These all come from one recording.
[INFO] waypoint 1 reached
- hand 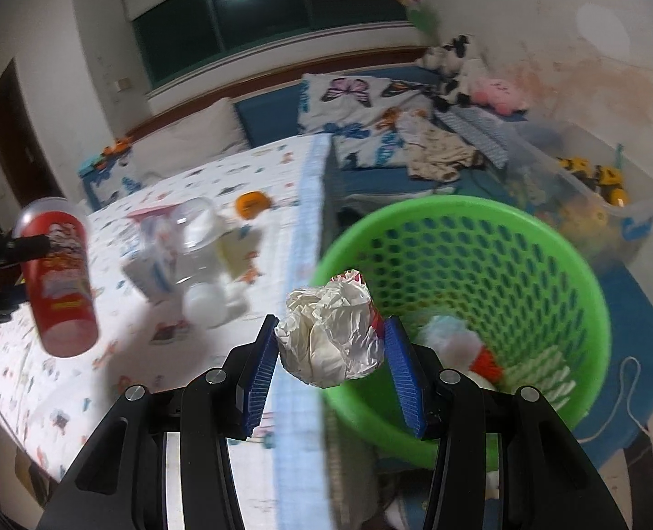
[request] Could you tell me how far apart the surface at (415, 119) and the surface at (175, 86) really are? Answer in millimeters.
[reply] 1765 mm
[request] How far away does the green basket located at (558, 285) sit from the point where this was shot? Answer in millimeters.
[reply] 216 mm
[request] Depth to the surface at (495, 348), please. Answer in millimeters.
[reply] 340 mm
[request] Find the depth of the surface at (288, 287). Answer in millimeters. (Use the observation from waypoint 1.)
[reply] 259 mm
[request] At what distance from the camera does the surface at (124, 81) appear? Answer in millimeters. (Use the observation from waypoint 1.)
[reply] 1274 mm
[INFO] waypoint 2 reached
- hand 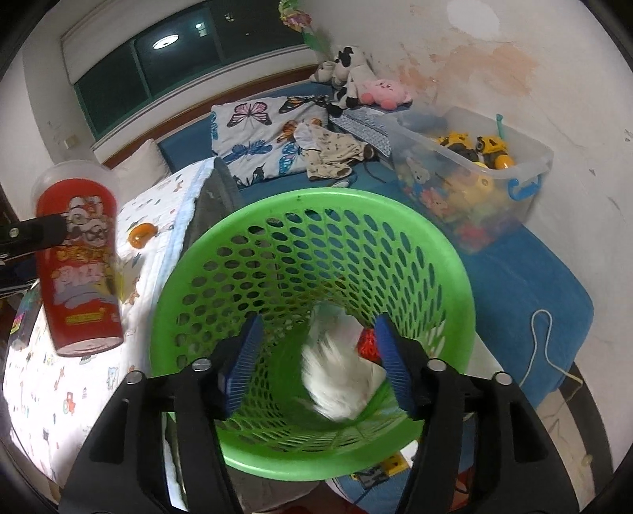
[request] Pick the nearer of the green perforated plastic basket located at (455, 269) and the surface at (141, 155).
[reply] The green perforated plastic basket located at (455, 269)
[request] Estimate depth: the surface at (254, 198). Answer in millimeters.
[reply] 945 mm
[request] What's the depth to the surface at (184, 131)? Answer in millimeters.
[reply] 1026 mm
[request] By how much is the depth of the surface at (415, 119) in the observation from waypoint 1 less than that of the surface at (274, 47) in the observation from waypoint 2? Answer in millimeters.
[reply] 433 mm
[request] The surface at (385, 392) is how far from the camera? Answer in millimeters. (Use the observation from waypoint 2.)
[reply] 245 mm
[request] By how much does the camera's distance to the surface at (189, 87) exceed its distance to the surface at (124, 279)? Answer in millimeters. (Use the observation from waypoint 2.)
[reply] 1094 mm
